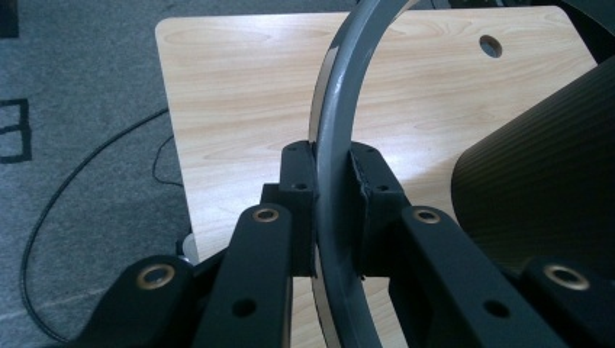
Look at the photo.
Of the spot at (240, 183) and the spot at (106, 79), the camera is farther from the spot at (106, 79).
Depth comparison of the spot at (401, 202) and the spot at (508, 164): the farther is the spot at (508, 164).
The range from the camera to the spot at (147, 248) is 0.875 m.
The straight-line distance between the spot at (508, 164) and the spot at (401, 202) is 0.339 m.
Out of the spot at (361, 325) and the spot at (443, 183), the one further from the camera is the spot at (443, 183).
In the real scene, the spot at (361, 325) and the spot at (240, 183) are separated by 0.293 m, point to point.
